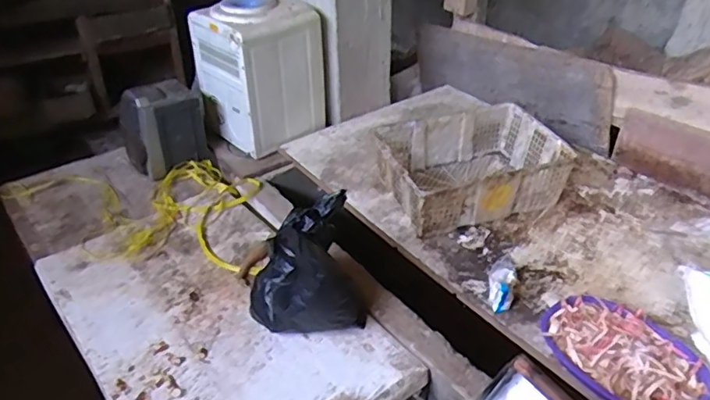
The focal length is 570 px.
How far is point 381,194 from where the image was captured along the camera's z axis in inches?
64.45

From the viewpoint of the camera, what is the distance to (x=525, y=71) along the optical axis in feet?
6.23

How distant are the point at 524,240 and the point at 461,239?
166 millimetres

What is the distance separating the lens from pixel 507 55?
190.9 centimetres

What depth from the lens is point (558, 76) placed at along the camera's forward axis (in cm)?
182.0

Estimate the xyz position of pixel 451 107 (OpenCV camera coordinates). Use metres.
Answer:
(0.356, -0.341, 2.105)

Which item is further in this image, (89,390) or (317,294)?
(89,390)

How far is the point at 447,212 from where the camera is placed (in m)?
1.44

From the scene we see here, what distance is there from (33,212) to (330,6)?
108.8 centimetres

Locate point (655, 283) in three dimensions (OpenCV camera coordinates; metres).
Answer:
(0.702, 0.196, 1.331)

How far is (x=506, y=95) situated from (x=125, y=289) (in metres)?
1.39

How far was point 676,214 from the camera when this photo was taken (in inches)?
59.73

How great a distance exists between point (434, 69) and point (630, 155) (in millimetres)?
844

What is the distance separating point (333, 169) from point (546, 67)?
769mm

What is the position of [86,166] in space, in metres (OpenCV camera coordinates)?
(-0.850, -0.107, 1.803)

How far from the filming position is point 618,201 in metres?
1.59

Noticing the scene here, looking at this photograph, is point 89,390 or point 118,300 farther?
point 89,390

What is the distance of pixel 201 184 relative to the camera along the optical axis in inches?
69.87

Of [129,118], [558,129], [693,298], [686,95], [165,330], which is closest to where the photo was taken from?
[693,298]

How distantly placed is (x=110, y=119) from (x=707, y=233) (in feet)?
8.06

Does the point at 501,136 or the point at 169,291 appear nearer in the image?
the point at 169,291

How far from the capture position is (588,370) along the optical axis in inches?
41.86

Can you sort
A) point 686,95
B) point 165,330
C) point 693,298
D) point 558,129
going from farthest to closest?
point 558,129 → point 686,95 → point 165,330 → point 693,298
